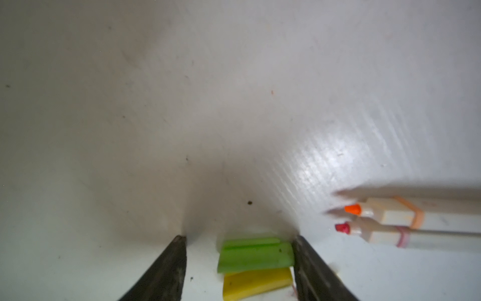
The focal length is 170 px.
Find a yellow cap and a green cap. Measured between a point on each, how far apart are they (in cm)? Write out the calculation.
Yellow cap: pixel (256, 283), depth ≈ 9.4 cm
Green cap: pixel (255, 256), depth ≈ 9.1 cm
Difference in the image plane ≈ 1.6 cm
Depth difference = 9.4 - 9.1 = 0.3 cm
Straight-line distance = √(difference in the image plane² + depth difference²) = √(1.6² + 0.3²) = 1.6 cm
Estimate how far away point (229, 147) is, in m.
0.080
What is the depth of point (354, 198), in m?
0.085
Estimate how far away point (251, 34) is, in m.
0.064
